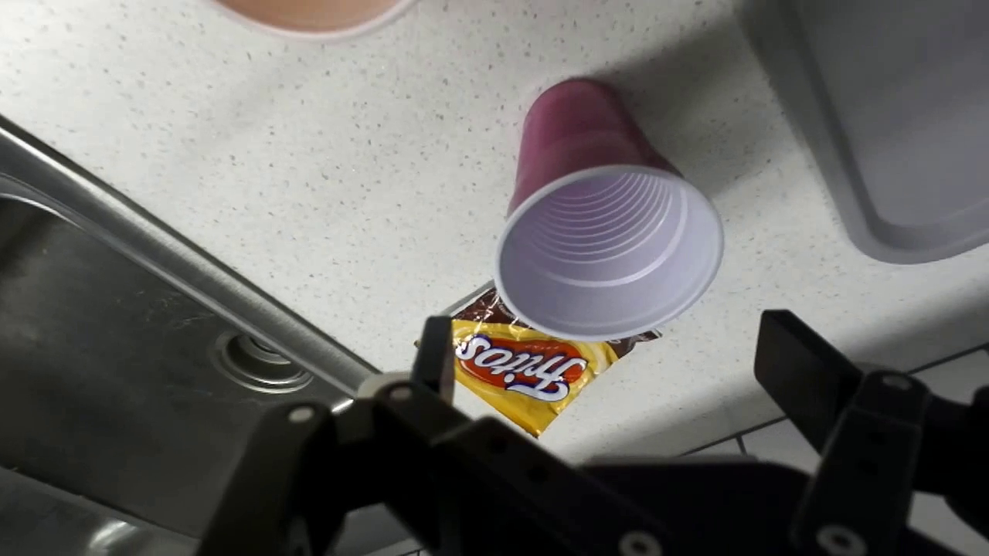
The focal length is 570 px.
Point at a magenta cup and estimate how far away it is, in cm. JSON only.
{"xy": [613, 238], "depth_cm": 26.6}
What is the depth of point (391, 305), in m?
0.412
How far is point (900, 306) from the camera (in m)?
0.407
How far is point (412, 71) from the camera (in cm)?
29.7
